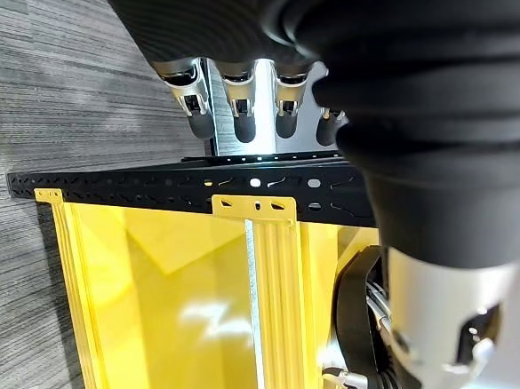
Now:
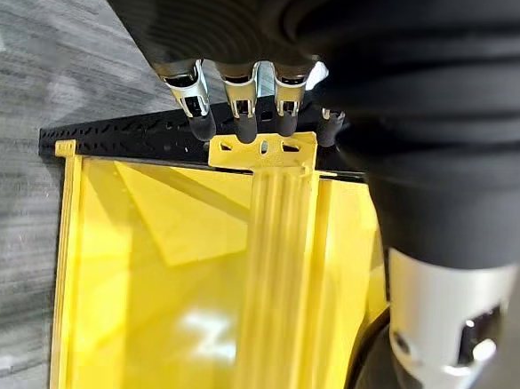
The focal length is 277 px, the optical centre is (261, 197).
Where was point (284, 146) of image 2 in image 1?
[273, 204]
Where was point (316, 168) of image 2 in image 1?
[298, 219]
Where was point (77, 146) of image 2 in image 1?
[65, 195]
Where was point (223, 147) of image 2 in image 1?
[224, 204]
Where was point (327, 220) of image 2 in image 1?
[308, 248]
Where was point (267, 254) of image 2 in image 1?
[273, 275]
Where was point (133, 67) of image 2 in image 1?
[80, 89]
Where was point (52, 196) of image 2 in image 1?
[34, 236]
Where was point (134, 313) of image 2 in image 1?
[147, 321]
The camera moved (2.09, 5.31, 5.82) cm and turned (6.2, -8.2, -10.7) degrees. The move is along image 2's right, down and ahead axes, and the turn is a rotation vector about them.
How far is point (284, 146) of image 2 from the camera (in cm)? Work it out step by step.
Match in image 1: (273, 204)
Lens distortion: small
Without the rotation = (273, 204) rotated by (-6.2, 8.2, 10.7) degrees = (309, 240)
Parallax in y = 240 − 146 = 94 px
Pixels from centre = 240 − 197 = 43 px
Depth = (focal length × move down − pixels from centre × move ahead) / parallax = (277 × 5.31 − 43 × 5.82) / 94 = (1470.87 − 250.26) / 94 = 1220.61 / 94 = 13.0 cm
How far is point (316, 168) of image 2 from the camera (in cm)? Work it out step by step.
Match in image 1: (298, 219)
Lens distortion: small
Without the rotation = (298, 219) rotated by (-6.2, 8.2, 10.7) degrees = (332, 261)
Parallax in y = 261 − 168 = 93 px
Pixels from centre = 261 − 197 = 64 px
Depth = (focal length × move down − pixels from centre × move ahead) / parallax = (277 × 5.31 − 64 × 5.82) / 93 = (1470.87 − 372.48) / 93 = 1098.39 / 93 = 11.8 cm
